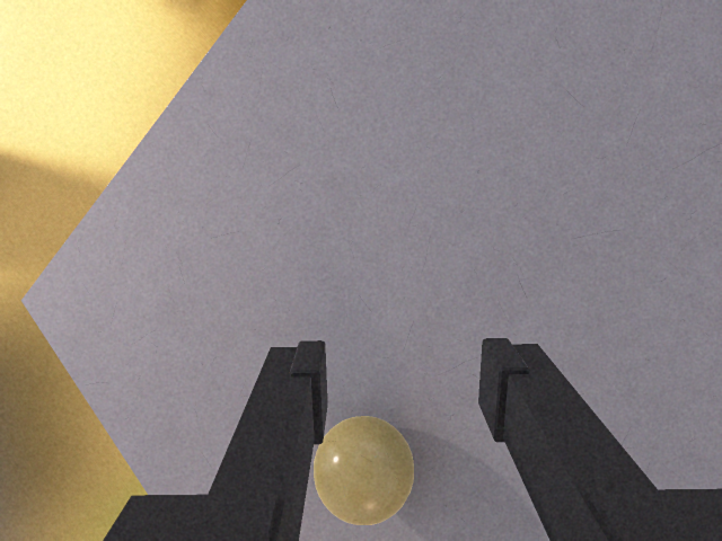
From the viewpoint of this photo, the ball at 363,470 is 23.5 cm away.
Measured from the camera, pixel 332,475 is 24.0 cm away.
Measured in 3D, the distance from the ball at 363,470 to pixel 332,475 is 1.7 cm.
